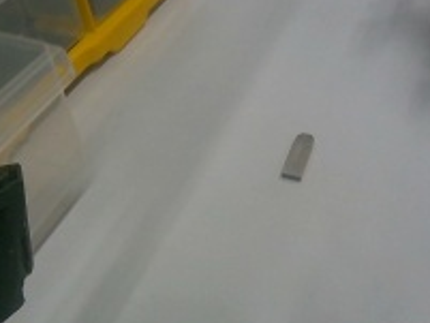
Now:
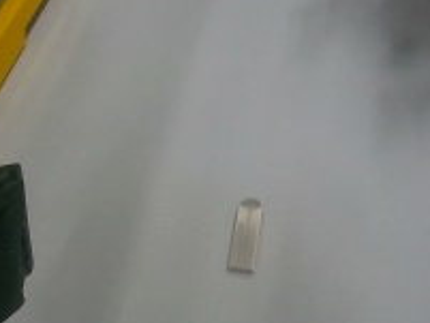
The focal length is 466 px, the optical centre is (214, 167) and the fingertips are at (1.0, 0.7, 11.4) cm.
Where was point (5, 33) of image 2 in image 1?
[133, 11]
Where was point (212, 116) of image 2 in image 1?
[284, 81]
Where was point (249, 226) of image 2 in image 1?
[302, 151]
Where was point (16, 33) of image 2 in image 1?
[140, 13]
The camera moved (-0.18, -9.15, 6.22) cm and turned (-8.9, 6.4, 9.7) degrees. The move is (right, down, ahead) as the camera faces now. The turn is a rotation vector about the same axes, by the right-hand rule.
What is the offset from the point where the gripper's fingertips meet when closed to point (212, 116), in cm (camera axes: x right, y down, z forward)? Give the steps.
In image 1: (284, 81)
Lens distortion: small
With the camera's turn undone = (284, 81) rotated by (8.9, -6.4, -9.7) degrees = (211, -2)
Parallax in y = -2 − 116 = -118 px
Pixels from centre = -2 − 167 = -169 px
Depth = (focal length × move down − pixels from centre × move ahead) ÷ parallax = (466 × (-9.15) − (-169) × 6.22) ÷ (-118) = (-4263.9 − (-1051.18)) ÷ (-118) = -3212.72 ÷ (-118) = 27.2 cm
Right of the camera = (x − centre x) × depth ÷ focal length = (212 − 214) × 27.2 ÷ 466 = -0.1 cm
Down from the camera = (y − centre y) × depth ÷ focal length = (116 − 167) × 27.2 ÷ 466 = -3.0 cm
Offset = (right, down, depth) − fingertips = (-0.1, -3.0, 27.2) − (1.0, 0.7, 11.4) = (-1.1, -3.7, 15.8) cm
Between the fingers? no
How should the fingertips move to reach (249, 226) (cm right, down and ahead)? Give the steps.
In image 1: (302, 151)
Lens distortion: small
With the camera's turn undone = (302, 151) rotated by (8.9, -6.4, -9.7) degrees = (240, 68)
Parallax in y = 68 − 226 = -158 px
Pixels from centre = 68 − 167 = -99 px
Depth = (focal length × move down − pixels from centre × move ahead) ÷ parallax = (466 × (-9.15) − (-99) × 6.22) ÷ (-158) = (-4263.9 − (-615.78)) ÷ (-158) = -3648.12 ÷ (-158) = 23.1 cm
Right of the camera = (x − centre x) × depth ÷ focal length = (249 − 214) × 23.1 ÷ 466 = 1.7 cm
Down from the camera = (y − centre y) × depth ÷ focal length = (226 − 167) × 23.1 ÷ 466 = 2.9 cm
Offset = (right, down, depth) − fingertips = (1.7, 2.9, 23.1) − (1.0, 0.7, 11.4) = (0.7, 2.2, 11.7) cm
Between the fingers? no
